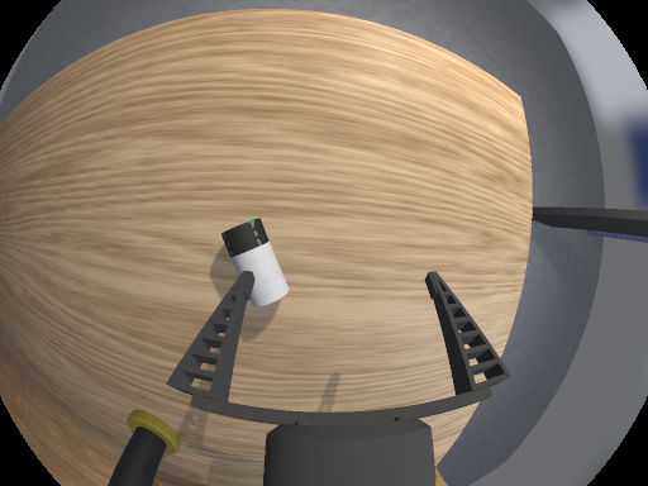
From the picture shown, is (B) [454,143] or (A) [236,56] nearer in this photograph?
(A) [236,56]

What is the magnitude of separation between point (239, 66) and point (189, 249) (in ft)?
0.60

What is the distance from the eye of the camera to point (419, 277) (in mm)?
207

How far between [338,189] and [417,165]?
0.274ft

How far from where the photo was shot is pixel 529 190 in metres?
0.23

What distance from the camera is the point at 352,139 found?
18.3cm

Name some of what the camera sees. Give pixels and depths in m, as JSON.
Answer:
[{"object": "battery", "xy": [257, 260], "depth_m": 0.152}]

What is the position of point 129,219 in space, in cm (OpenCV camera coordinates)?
(-19.1, -2.3, 16.0)

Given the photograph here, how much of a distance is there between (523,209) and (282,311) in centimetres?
34.0

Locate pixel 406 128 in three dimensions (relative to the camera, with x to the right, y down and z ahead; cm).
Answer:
(8.2, -11.3, 18.9)

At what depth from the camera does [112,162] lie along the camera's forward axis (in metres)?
0.15

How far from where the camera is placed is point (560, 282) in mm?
1136

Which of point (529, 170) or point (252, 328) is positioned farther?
point (529, 170)

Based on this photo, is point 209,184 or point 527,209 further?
point 527,209

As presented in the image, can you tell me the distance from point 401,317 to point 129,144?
334 mm

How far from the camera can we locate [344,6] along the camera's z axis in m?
0.69

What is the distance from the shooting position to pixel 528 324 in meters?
1.09

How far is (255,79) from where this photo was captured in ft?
0.54
